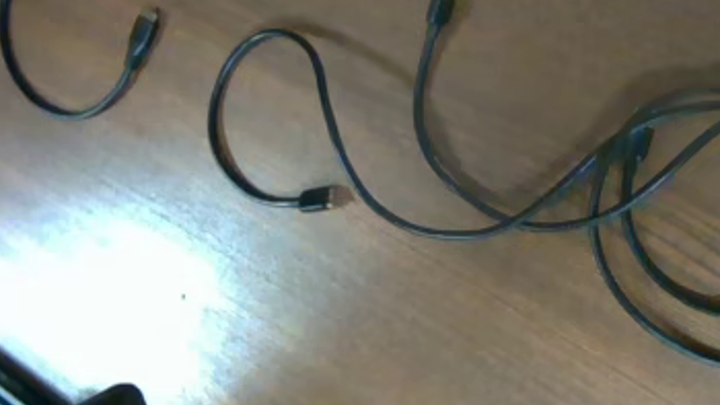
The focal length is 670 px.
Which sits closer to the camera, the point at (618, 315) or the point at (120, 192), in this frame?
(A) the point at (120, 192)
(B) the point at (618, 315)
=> B
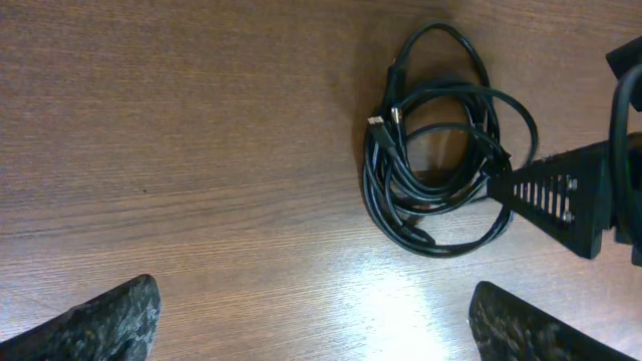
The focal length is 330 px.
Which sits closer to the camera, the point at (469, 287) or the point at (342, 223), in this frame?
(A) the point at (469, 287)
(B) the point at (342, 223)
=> B
